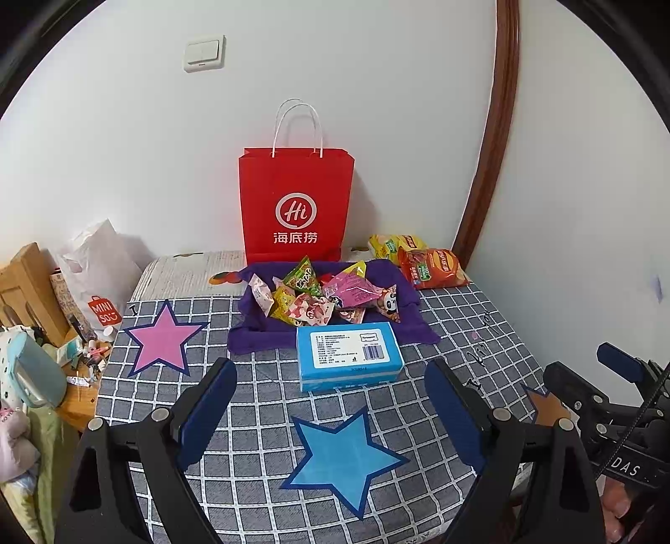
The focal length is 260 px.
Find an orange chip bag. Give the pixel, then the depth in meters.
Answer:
(433, 268), 0.596 meters

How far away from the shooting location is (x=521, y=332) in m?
0.610

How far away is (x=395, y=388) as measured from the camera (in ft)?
1.272

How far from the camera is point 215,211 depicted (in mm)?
577

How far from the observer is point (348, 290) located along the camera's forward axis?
0.463 meters

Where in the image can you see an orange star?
(549, 408)

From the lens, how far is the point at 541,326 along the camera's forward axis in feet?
1.770

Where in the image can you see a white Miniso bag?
(98, 275)

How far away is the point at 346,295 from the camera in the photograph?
463 mm

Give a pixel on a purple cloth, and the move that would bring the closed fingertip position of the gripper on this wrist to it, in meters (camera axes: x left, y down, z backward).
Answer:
[251, 334], offset (0.129, 0.037, -0.272)

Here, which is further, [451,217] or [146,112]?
[451,217]

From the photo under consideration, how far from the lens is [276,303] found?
0.462 m

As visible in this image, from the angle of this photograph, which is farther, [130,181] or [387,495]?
[130,181]

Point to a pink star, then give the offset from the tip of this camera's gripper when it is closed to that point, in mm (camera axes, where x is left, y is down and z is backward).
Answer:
[161, 339], offset (318, 57, -273)

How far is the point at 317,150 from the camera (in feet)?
1.716

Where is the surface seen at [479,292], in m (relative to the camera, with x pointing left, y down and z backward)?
(-0.410, 0.005, -0.624)

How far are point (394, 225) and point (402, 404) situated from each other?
52.9 centimetres

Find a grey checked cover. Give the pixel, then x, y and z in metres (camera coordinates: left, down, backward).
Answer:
(260,401), at (0.105, 0.167, -0.351)

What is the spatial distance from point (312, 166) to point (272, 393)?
0.408 m

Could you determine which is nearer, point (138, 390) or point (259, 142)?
point (138, 390)

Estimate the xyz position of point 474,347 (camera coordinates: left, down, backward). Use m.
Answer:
(-0.299, 0.118, -0.466)

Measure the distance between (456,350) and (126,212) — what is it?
84.9cm

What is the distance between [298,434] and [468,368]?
1.083 feet
